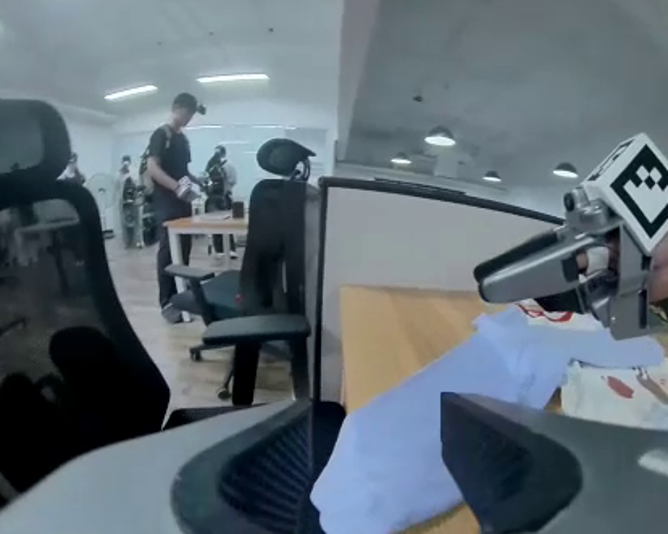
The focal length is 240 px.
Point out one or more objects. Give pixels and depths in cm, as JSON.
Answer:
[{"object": "cuff", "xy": [404, 462], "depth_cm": 16.7}]

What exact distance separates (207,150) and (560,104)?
6.633m

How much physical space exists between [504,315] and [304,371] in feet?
2.081

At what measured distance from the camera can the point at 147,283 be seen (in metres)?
2.452

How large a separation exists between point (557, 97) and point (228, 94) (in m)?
5.953

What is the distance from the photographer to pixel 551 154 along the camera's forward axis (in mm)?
4358

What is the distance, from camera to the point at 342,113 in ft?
10.147

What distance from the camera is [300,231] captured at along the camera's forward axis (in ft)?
2.222

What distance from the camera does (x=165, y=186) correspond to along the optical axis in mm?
1623

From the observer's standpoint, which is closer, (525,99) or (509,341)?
(509,341)

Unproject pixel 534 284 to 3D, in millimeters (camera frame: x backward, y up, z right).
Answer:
(-153, -12, 157)

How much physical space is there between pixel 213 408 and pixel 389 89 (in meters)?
5.144

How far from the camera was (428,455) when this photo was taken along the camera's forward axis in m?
0.170

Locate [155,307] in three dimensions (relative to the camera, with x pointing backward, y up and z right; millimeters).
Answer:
(-1956, -335, -1590)

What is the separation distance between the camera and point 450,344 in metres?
0.353

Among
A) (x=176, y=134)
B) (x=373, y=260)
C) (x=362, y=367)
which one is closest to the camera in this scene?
(x=362, y=367)

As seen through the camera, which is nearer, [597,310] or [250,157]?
[597,310]

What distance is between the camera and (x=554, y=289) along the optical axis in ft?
0.466
